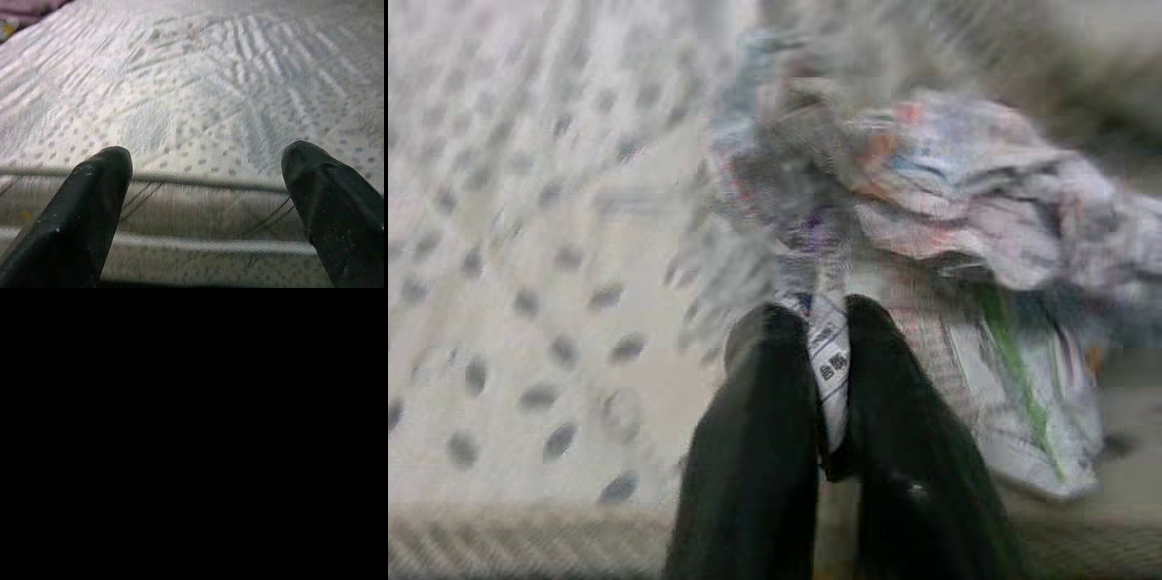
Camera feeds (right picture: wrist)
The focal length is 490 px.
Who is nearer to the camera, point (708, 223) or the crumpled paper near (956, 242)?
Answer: The crumpled paper near (956, 242) is closest.
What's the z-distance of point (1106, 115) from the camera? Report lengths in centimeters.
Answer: I'd say 12.6 cm.
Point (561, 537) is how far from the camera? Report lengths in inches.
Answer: The camera is 4.0 in from point (561, 537).
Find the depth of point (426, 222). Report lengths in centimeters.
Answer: Roughly 13.9 cm from the viewpoint.
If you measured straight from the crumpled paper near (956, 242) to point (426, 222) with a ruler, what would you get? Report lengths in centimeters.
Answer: roughly 14.1 cm
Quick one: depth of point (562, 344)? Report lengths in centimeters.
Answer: 12.1 cm or so.
